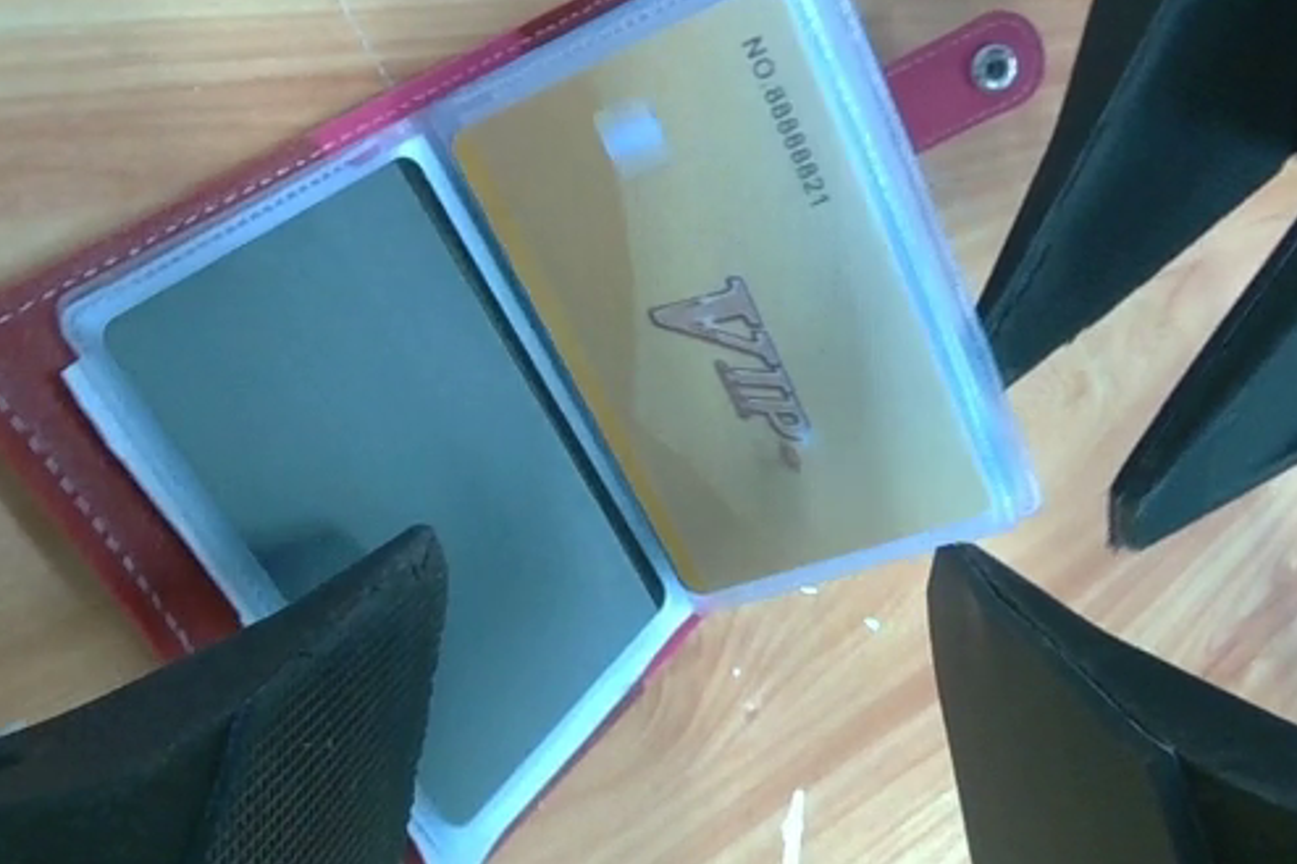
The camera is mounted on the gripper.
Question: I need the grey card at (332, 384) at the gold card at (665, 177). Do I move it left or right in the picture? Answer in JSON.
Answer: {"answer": "right"}

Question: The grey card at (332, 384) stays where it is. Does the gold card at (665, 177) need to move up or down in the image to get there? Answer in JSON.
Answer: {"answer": "down"}

